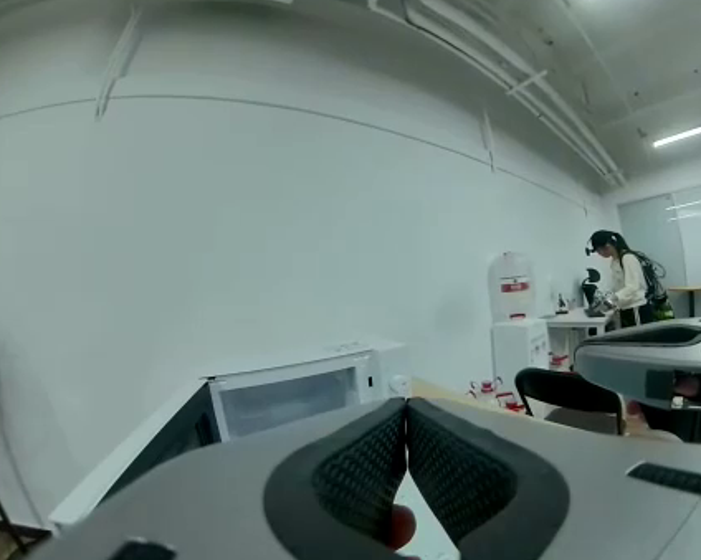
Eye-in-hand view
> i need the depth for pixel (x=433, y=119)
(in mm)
1536mm
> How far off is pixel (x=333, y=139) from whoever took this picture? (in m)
1.231m
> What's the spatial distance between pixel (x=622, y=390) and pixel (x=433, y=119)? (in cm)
195.4cm
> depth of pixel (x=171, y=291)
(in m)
0.921m
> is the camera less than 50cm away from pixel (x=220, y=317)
No
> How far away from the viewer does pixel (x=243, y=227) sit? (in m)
1.044m
